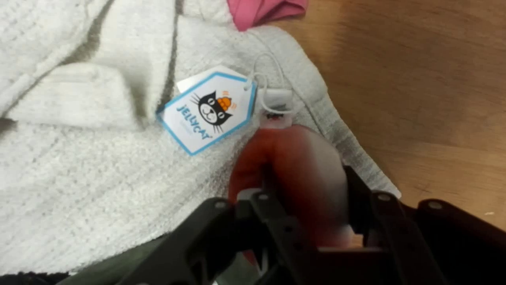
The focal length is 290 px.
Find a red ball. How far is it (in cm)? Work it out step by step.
Location: (298, 165)
Edge pixels: (242, 150), (348, 205)
Span in the image = √((348 − 242)² + (205 − 150)²) = 119 px
Actual span ≈ 6.0 cm
Depth = focal length × actual span / span in the image = 290 × 6.0 / 119 = 14.6 cm
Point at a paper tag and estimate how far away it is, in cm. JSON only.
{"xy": [207, 115], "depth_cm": 15.6}
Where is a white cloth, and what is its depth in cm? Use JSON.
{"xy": [119, 177], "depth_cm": 15.6}
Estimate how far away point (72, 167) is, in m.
0.149
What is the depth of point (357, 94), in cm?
19.0
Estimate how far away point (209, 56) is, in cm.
14.9
